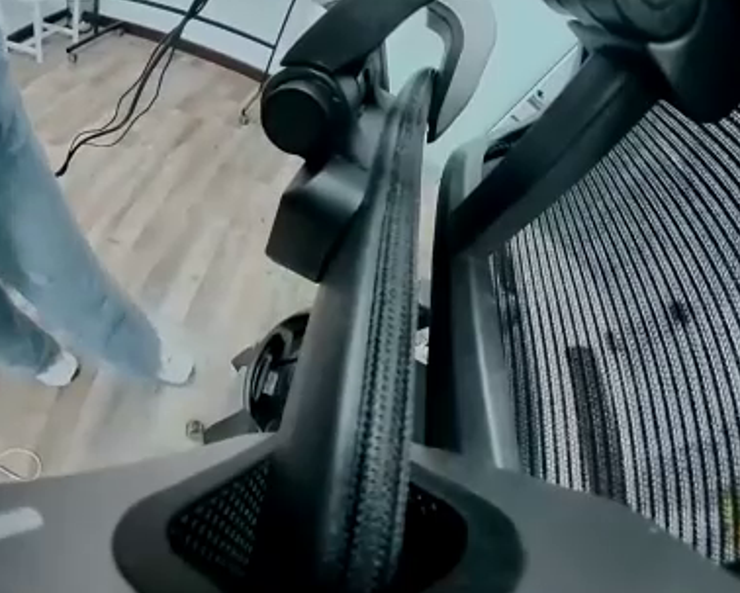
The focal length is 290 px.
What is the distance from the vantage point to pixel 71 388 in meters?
0.592

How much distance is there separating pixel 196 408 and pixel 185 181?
94.6 cm

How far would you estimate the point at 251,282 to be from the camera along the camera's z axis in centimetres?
110.4

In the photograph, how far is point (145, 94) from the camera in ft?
3.697

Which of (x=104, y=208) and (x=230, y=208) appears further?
(x=230, y=208)

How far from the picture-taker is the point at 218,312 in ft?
3.209

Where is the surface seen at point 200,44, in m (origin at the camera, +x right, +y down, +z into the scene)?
(-1.089, -1.742, 1.436)

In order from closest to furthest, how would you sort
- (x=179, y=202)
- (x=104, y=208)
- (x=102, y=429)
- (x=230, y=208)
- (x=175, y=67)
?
(x=102, y=429) < (x=104, y=208) < (x=179, y=202) < (x=230, y=208) < (x=175, y=67)

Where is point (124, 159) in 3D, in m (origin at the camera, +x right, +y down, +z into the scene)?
(-1.035, -0.602, 0.941)

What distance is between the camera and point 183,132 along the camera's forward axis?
1.169m

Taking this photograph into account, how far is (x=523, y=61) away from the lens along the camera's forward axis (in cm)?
148.8

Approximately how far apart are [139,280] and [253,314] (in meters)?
0.432

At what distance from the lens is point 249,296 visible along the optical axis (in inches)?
42.41

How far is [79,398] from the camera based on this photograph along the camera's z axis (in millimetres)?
598

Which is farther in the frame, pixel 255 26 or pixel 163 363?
pixel 255 26

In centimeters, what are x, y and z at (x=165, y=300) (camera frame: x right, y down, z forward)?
(-69.8, 1.4, 86.9)

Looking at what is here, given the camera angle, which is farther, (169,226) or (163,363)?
(169,226)

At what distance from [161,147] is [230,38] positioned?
3.534 ft

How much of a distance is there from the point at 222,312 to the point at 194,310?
3.94 inches

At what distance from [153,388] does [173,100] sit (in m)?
1.490

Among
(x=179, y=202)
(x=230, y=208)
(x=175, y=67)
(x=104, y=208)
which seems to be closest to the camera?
(x=104, y=208)

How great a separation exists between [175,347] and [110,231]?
0.508 metres

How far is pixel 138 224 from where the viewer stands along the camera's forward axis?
2.935ft
